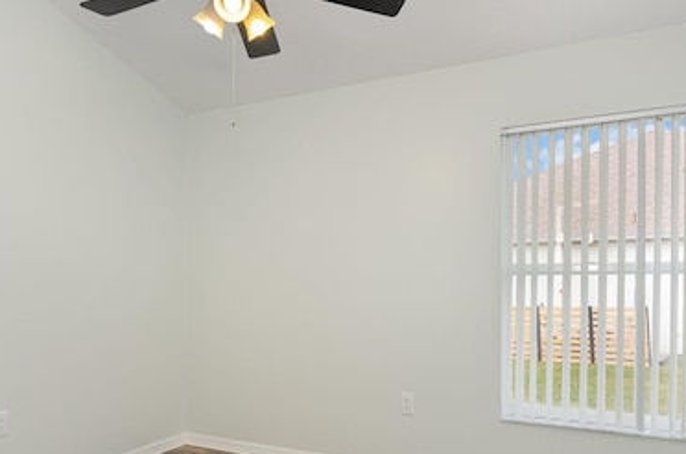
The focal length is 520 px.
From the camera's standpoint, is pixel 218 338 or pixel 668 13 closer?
pixel 668 13

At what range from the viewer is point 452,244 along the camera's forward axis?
2.97 metres

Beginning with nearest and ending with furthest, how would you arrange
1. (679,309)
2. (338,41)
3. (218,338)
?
(679,309), (338,41), (218,338)

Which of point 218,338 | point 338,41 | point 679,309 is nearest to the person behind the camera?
point 679,309

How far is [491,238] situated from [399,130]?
0.86m

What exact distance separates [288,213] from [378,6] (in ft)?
5.82

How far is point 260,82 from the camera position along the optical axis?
11.3 feet

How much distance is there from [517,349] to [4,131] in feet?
9.73

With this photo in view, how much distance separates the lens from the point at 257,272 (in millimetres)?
3552

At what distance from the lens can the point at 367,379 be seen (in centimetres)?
311

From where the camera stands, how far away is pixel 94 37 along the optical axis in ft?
10.6

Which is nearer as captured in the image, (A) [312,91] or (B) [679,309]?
(B) [679,309]

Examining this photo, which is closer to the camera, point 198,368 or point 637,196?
point 637,196

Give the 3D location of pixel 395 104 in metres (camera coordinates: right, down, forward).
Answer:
(0.31, -0.72, 3.23)

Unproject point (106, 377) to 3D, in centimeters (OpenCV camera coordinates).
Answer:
(-150, 95, 313)

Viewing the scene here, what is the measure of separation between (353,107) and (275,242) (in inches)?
39.6

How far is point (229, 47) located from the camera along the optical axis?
322 centimetres

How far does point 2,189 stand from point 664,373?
11.4ft

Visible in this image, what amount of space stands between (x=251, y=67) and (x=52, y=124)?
121cm

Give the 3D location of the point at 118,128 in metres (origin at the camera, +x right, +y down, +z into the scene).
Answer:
(-1.45, -0.62, 3.39)

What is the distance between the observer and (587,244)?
2.69 m

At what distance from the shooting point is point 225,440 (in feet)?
11.5

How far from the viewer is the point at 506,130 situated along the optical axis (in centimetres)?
293
